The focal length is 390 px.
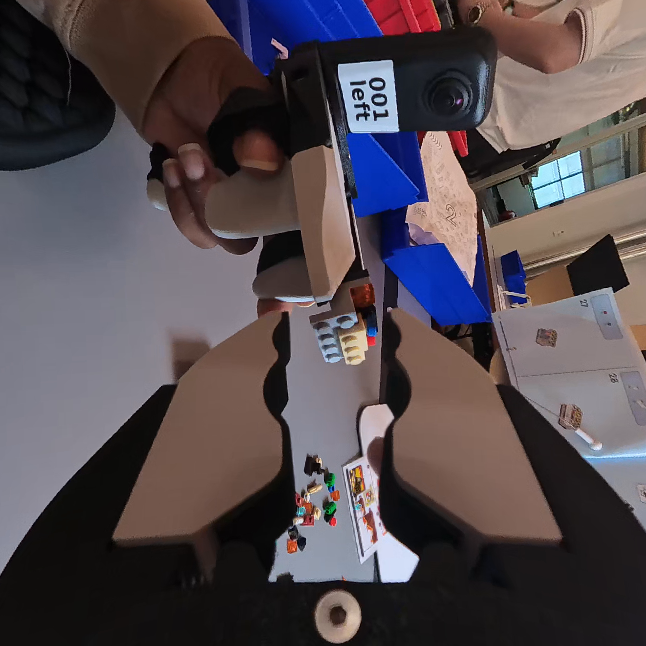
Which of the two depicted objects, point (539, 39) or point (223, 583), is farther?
point (539, 39)

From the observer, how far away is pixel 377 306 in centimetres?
57.4

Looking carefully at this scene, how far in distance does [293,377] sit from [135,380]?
0.156 metres

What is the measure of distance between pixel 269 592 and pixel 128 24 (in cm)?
25.5

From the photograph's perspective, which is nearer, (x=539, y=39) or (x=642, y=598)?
(x=642, y=598)

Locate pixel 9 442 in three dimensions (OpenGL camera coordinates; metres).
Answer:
(-0.146, -0.057, -0.189)

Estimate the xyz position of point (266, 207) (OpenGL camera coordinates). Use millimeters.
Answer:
(-21, 44, -154)

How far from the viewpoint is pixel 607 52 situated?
1018mm

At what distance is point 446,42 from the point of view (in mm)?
196

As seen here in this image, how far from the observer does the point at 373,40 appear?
21.3cm

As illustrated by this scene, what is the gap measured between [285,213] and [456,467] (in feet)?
0.363

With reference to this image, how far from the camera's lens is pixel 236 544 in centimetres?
6.0

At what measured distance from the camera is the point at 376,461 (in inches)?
15.63

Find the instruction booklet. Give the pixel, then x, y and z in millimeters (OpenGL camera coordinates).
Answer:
[579, 379], at (267, -60, -394)

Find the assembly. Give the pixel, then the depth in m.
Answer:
(338,340), 0.146 m

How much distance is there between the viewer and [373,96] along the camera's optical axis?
0.222 m

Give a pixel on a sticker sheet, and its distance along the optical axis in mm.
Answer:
(364, 505), 416 mm

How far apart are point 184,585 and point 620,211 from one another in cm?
595.3

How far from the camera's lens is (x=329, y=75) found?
7.26 inches
